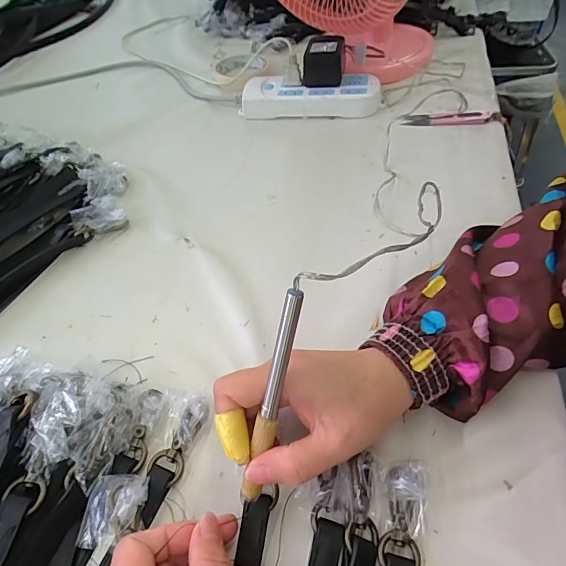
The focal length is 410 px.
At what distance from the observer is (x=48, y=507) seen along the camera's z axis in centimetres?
23.9

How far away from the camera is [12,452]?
0.249 metres

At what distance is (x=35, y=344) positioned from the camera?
34.0 cm

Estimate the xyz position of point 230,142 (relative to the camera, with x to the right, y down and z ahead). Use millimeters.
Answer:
(-67, -182, 524)

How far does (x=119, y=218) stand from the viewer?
1.387ft

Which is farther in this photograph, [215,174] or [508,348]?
[215,174]

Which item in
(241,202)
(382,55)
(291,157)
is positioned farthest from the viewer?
(382,55)

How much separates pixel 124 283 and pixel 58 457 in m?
0.175

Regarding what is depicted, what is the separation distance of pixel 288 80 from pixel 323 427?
1.604ft

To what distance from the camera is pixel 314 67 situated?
1.758 ft

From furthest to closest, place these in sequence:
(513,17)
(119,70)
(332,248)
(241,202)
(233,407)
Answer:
(513,17) → (119,70) → (241,202) → (332,248) → (233,407)

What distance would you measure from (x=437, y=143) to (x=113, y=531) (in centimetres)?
48.4

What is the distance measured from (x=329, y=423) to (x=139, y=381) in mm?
164

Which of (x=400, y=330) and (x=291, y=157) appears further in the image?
(x=291, y=157)

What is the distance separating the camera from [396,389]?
0.238 m

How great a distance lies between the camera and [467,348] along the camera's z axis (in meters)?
0.239

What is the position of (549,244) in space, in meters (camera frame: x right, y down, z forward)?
(0.169, -0.024, 0.258)

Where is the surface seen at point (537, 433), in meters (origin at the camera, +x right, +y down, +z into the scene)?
(0.161, 0.096, 0.257)

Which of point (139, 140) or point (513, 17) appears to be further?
point (513, 17)

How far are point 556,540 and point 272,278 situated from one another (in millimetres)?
262

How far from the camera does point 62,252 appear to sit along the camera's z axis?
410 mm

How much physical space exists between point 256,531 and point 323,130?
1.510 feet

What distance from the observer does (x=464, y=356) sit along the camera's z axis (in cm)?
24.1
